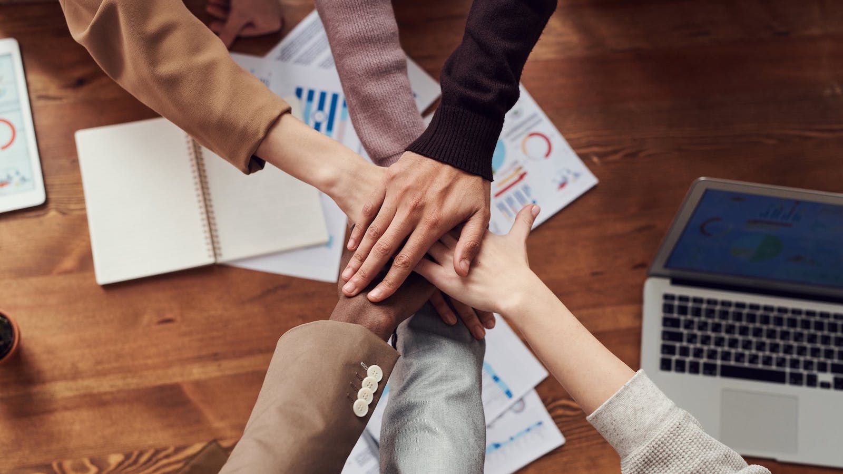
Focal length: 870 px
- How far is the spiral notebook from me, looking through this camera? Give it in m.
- 1.155 m.
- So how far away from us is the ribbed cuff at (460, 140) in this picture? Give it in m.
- 1.001 m.
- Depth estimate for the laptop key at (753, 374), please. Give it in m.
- 1.090 m.
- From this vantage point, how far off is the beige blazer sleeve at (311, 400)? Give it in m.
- 0.825 m.
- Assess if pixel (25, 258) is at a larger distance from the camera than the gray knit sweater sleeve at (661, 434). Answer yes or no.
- Yes.
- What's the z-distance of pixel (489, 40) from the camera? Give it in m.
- 0.983 m.
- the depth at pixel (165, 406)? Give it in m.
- 1.117 m.
